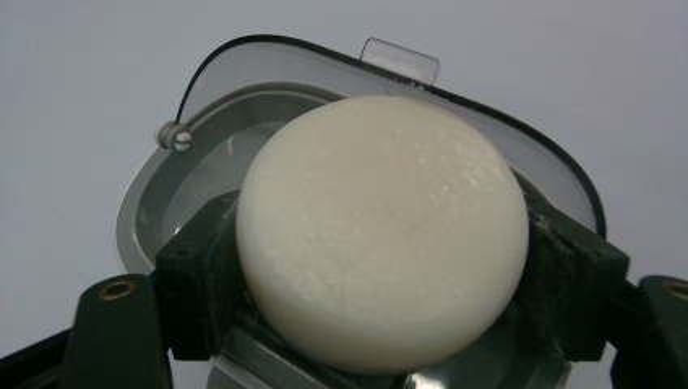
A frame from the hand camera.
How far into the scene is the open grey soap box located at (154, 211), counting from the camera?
~10.8 cm
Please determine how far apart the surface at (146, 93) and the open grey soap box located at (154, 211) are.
~11.4 cm
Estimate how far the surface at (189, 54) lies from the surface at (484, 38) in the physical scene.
~16.3 cm
